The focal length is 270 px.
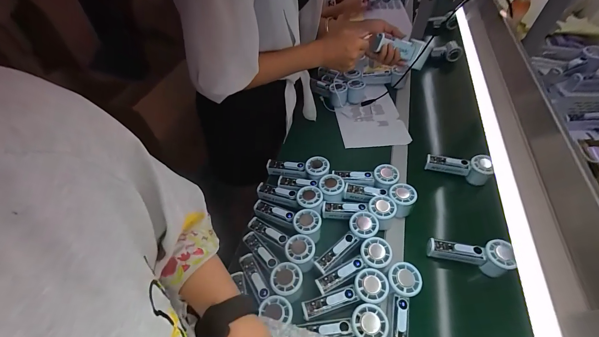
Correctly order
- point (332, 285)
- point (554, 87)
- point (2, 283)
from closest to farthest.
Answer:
point (2, 283)
point (332, 285)
point (554, 87)

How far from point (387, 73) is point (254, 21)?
625mm

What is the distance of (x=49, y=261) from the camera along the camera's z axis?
13.8 centimetres

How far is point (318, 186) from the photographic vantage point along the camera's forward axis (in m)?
0.616

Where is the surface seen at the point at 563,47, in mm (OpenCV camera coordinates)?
(953, -437, 987)

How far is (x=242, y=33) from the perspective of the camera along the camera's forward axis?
0.407m

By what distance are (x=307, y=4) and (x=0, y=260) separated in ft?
1.875

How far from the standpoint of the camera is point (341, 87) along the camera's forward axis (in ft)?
2.760

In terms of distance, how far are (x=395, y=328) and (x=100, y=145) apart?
485mm

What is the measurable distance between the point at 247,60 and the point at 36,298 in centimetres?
40.3

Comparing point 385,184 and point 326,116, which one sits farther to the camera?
point 326,116

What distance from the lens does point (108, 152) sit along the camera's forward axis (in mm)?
191

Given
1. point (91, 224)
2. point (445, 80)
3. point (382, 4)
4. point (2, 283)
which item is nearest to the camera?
point (2, 283)

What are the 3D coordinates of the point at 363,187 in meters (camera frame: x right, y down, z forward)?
(0.148, 0.043, 0.637)

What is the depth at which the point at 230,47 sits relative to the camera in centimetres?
42.0

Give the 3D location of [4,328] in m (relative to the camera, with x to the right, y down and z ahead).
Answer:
(-0.131, 0.071, 0.121)

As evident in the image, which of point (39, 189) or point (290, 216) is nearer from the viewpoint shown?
point (39, 189)

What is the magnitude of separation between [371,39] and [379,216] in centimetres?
37.8

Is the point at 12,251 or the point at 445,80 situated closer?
the point at 12,251

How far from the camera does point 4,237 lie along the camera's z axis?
12.8 centimetres

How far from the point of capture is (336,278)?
509mm

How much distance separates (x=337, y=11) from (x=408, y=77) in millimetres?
516

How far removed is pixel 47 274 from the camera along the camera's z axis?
137 millimetres
